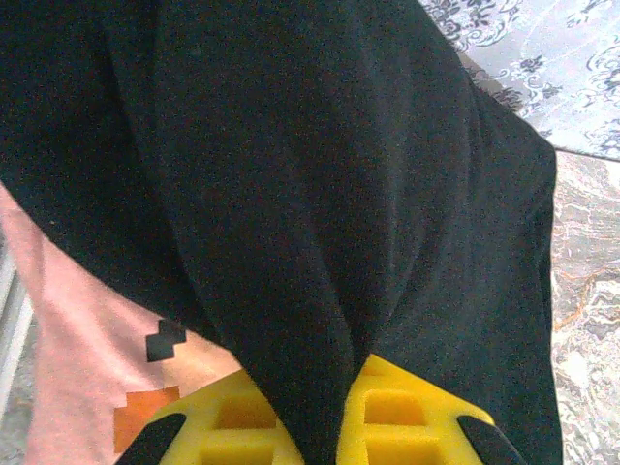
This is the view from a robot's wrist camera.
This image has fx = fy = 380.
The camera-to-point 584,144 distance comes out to 292 mm.
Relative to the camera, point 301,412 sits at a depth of 64 mm.
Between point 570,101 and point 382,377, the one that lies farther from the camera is point 570,101.
